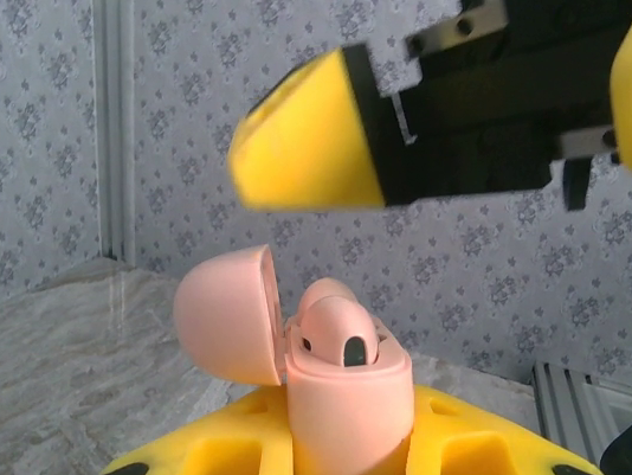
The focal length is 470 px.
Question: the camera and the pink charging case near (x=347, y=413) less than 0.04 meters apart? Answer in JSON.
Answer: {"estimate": false}

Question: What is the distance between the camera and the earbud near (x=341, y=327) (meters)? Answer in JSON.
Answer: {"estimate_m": 0.070}

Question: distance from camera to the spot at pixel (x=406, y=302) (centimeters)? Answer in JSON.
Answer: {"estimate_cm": 72.1}

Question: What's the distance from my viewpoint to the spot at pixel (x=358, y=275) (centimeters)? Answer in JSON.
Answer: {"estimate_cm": 73.3}

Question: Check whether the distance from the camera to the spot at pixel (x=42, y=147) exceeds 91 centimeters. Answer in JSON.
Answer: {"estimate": false}

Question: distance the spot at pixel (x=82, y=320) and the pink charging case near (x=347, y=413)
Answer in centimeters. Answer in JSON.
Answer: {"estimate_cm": 65.1}

